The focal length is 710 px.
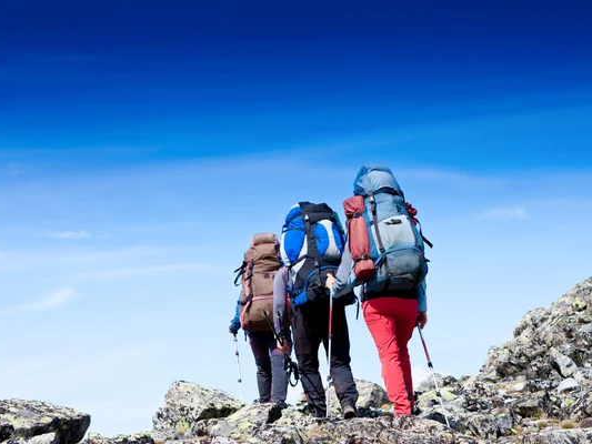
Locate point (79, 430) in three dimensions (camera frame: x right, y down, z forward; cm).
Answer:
(-384, 369, 1252)

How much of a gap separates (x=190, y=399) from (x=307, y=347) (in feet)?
19.1

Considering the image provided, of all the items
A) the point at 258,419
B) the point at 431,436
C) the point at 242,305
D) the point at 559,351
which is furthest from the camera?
the point at 559,351

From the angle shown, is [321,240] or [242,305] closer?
[321,240]

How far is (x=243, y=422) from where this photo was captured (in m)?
12.0

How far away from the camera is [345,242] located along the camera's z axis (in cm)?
1203

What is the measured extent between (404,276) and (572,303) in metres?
22.2

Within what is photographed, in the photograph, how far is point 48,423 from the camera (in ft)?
38.0

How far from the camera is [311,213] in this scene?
1262 cm

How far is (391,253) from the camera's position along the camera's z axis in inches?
435

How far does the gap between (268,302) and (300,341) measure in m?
3.53

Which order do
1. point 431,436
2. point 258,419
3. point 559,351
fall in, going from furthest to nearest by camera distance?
1. point 559,351
2. point 258,419
3. point 431,436

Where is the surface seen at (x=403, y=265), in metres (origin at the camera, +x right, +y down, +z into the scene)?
(1.67, 0.68, 11.01)

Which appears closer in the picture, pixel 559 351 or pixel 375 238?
pixel 375 238

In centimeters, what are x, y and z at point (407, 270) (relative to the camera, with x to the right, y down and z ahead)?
(172, 75, 1103)

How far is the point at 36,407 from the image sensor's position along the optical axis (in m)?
12.2

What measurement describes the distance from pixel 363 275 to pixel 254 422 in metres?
3.22

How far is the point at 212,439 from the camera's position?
10.5 meters

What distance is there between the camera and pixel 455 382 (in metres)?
27.6

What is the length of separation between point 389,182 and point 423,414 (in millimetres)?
4336

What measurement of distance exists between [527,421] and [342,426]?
476 centimetres

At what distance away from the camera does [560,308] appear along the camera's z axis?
32.7 m

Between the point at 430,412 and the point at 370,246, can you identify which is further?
the point at 430,412
